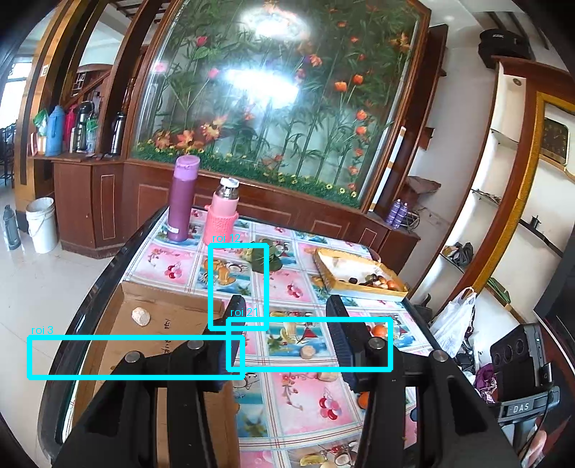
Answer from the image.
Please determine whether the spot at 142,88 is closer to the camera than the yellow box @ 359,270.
Nope.

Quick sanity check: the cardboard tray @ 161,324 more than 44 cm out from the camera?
Nope.

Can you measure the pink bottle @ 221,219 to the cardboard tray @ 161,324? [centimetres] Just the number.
30.4

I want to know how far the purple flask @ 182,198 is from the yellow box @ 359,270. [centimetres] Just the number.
61.0

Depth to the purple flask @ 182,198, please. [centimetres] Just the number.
50.5

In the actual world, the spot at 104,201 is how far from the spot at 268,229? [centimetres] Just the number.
126.1

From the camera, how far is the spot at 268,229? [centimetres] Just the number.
75.9

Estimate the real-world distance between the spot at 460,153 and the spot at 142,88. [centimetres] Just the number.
246.7

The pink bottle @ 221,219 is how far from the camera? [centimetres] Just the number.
54.6

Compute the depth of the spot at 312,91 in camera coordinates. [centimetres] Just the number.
122.2

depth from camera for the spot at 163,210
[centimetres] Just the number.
65.3

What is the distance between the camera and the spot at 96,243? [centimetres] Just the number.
118.2

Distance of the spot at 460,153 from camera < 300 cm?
Yep.

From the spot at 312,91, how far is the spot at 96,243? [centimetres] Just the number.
187.0

